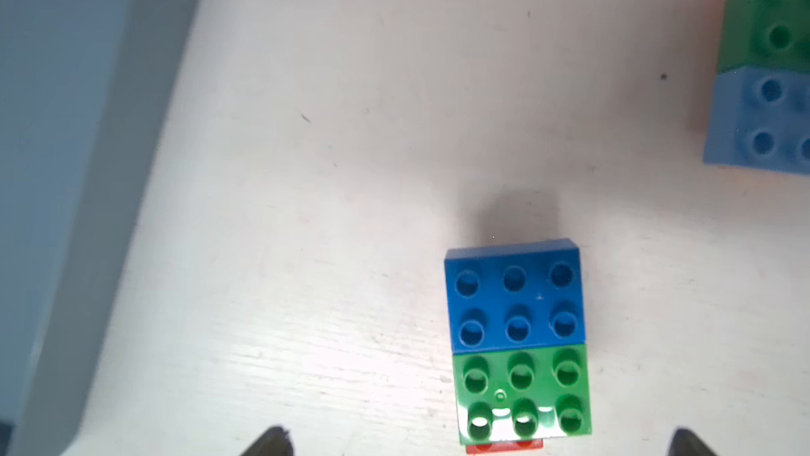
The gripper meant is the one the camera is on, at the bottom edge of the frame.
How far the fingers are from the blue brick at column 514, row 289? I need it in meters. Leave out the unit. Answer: 0.07
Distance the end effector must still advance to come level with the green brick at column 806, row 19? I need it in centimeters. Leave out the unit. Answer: 10
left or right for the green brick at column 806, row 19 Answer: right
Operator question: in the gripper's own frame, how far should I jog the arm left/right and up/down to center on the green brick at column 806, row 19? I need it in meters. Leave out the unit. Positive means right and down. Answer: (0.11, -0.07)
